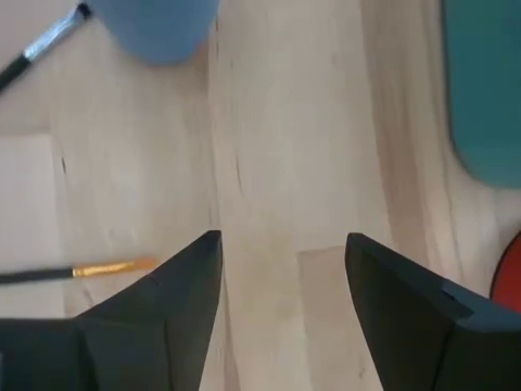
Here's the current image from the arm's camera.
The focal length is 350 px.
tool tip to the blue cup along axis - 84 mm
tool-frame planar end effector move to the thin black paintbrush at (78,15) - left by 116 mm / up by 84 mm
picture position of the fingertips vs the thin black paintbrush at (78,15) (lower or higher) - lower
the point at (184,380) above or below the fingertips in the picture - below
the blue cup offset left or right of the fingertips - left by 55 mm
